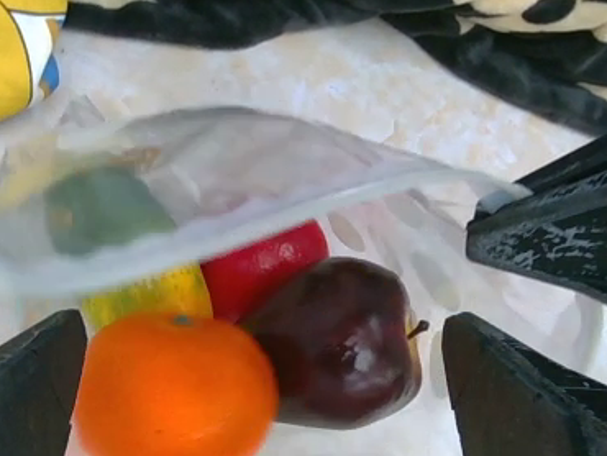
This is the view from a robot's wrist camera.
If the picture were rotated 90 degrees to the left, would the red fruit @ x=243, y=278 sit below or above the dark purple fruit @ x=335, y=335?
Below.
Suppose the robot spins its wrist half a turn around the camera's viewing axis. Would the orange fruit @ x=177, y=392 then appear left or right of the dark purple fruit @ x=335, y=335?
Right.
